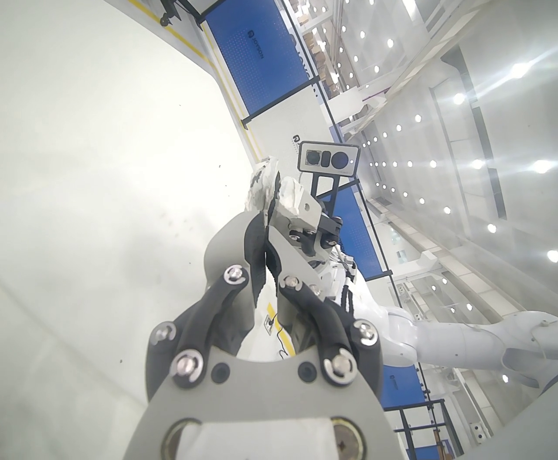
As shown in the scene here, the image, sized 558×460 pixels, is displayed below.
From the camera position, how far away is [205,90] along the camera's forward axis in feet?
1.657

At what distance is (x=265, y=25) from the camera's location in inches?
91.54

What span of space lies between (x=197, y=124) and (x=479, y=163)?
274.23 inches

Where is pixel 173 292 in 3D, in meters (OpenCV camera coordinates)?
(-0.113, 0.072, 0.239)

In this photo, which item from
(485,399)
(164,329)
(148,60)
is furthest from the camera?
(485,399)

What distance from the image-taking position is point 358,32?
19.789 ft

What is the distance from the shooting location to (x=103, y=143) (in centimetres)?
21.7

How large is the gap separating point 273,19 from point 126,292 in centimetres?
327.4

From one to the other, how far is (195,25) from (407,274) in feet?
23.976

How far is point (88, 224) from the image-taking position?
0.588 feet

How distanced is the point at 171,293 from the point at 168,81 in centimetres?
37.5

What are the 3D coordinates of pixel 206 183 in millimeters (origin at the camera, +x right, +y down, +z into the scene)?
(-118, -86, 382)

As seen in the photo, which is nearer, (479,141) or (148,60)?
(148,60)

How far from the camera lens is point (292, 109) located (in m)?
2.556

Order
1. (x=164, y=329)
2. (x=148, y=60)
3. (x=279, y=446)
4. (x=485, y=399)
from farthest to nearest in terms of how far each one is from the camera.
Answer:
1. (x=485, y=399)
2. (x=148, y=60)
3. (x=164, y=329)
4. (x=279, y=446)

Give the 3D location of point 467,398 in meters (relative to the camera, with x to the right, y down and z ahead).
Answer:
(5.028, 4.306, 4.725)

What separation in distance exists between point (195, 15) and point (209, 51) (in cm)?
41.3

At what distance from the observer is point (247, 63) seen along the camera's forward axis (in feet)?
8.203

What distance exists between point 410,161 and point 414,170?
0.314 m

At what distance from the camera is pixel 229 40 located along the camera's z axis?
245.8cm

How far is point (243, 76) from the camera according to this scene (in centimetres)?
256.8

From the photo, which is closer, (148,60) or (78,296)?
(78,296)

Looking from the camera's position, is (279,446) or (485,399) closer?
(279,446)
